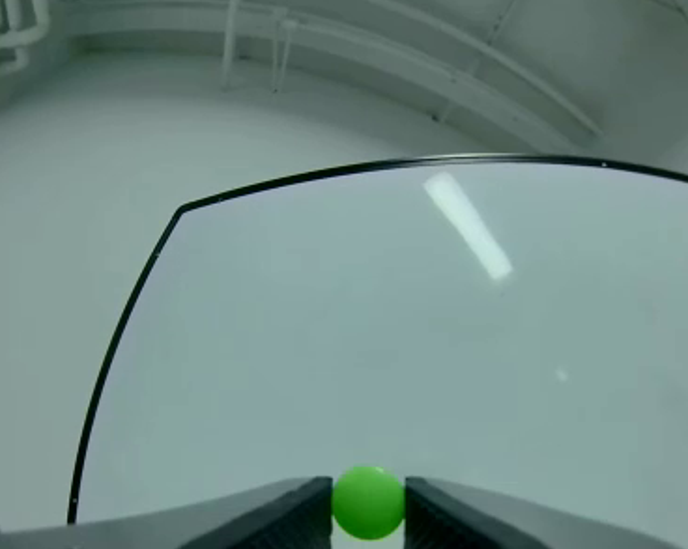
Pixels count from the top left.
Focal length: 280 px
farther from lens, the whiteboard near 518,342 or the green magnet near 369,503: whiteboard
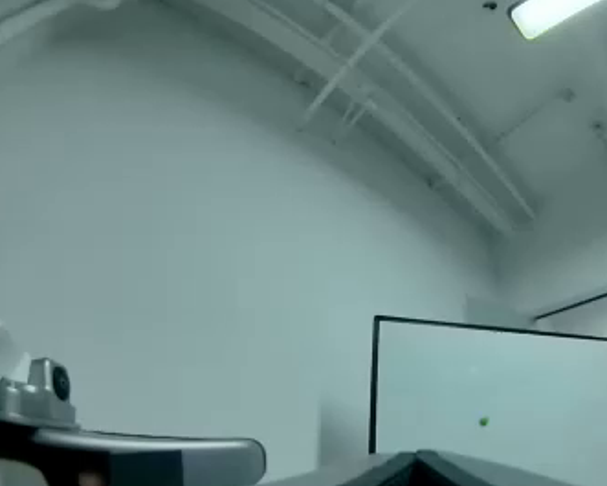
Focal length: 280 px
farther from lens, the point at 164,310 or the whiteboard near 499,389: point at 164,310
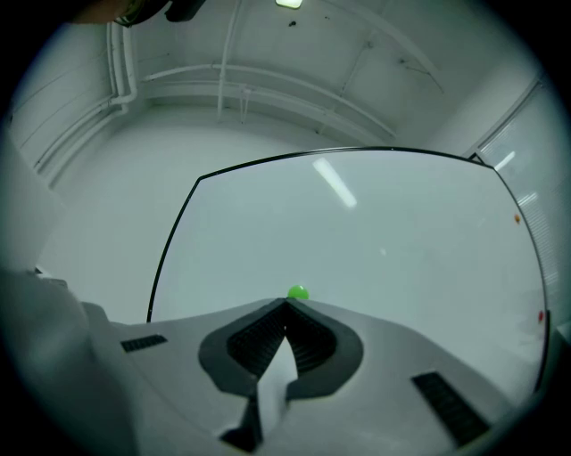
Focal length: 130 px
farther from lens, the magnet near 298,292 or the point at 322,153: point at 322,153
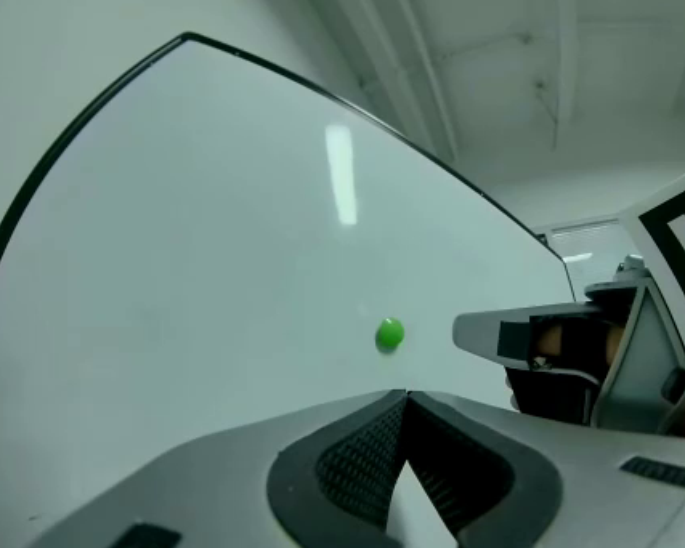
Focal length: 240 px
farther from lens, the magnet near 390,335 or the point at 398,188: point at 398,188
